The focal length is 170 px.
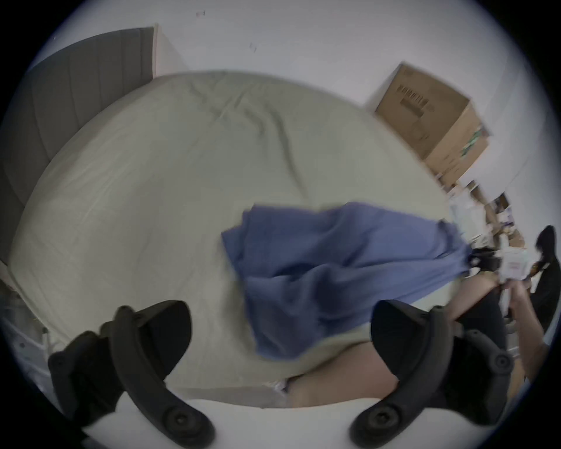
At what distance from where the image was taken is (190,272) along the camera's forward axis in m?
0.141

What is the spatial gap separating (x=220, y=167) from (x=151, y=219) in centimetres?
11.7

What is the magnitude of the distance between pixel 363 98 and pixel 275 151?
1135 mm

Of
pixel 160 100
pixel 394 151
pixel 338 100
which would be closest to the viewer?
pixel 160 100

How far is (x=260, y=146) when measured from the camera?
0.864 feet

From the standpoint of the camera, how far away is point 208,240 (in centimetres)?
16.2

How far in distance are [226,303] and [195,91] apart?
590 millimetres

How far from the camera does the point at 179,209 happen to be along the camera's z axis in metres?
0.169

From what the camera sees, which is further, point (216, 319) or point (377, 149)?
point (377, 149)

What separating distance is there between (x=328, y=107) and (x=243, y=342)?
0.731 m

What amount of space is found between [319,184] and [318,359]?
23.1cm

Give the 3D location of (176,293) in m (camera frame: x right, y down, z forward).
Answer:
(-0.096, 0.063, 0.127)

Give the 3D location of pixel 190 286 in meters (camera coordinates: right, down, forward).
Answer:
(-0.085, 0.057, 0.135)

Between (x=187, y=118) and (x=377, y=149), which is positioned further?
(x=377, y=149)

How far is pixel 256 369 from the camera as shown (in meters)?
0.111

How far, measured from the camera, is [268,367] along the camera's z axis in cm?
11.4

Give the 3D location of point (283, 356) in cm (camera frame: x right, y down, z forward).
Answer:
(0.3, 11.1, 11.2)

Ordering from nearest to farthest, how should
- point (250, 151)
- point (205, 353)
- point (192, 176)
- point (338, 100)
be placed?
point (205, 353) → point (192, 176) → point (250, 151) → point (338, 100)

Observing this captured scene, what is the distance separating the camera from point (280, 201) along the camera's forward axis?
212 millimetres

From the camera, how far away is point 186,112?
28.2 cm

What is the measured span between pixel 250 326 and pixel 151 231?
14.3 cm

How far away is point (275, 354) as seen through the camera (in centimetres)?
11.3

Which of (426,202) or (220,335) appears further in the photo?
(426,202)
